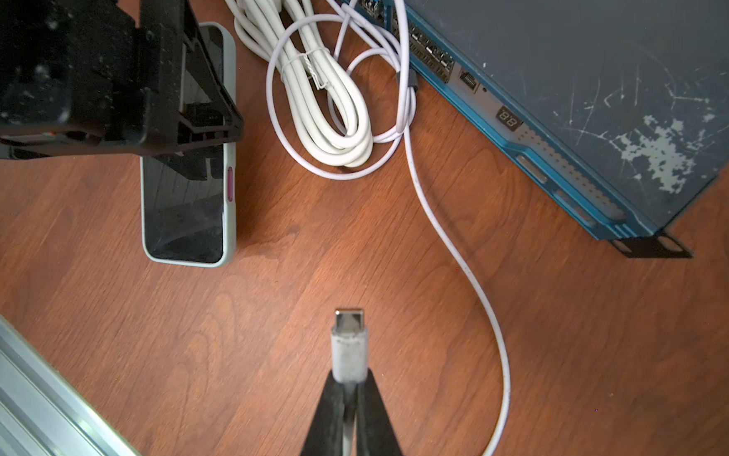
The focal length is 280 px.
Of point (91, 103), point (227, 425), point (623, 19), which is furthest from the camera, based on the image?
point (227, 425)

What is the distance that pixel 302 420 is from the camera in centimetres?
20.4

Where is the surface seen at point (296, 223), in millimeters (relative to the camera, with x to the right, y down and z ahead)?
(-55, -3, 222)

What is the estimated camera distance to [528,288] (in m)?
0.201

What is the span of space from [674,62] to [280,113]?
0.258 m

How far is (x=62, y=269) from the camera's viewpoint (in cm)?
23.6

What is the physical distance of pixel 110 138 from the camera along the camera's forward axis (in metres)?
0.109

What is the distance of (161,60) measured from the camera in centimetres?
11.0

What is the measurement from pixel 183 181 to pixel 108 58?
98 mm

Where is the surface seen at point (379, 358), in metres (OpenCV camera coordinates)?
(0.011, 0.089, 0.204)

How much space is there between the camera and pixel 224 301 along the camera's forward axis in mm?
220

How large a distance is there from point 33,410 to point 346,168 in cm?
32.3

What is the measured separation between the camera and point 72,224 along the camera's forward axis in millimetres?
240

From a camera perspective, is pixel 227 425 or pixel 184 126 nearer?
pixel 184 126

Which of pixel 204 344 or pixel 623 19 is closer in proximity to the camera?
pixel 623 19

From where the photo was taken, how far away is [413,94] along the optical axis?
21.0 centimetres

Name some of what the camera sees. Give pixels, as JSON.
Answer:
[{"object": "charging cable", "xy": [462, 265]}]

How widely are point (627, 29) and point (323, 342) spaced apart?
0.269m
